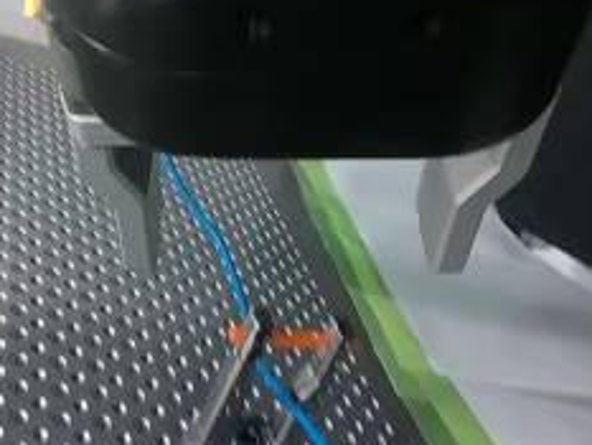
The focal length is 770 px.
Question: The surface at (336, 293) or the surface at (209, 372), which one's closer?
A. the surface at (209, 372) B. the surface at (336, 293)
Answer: A. the surface at (209, 372)

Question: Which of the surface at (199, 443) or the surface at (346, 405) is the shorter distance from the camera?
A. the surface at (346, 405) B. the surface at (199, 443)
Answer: B. the surface at (199, 443)

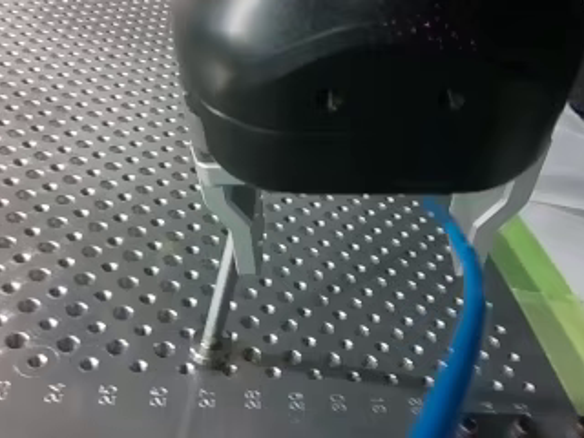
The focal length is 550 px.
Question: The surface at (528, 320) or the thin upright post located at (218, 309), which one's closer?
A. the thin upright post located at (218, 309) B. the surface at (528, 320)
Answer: A. the thin upright post located at (218, 309)

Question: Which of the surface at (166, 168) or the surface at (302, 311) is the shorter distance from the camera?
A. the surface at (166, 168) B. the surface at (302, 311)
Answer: B. the surface at (302, 311)

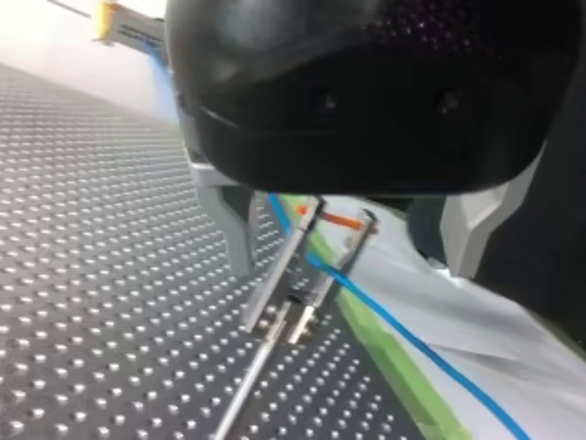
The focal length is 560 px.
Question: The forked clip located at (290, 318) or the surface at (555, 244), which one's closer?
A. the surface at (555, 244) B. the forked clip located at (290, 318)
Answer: B. the forked clip located at (290, 318)

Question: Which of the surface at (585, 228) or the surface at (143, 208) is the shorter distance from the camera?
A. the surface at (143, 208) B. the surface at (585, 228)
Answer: A. the surface at (143, 208)

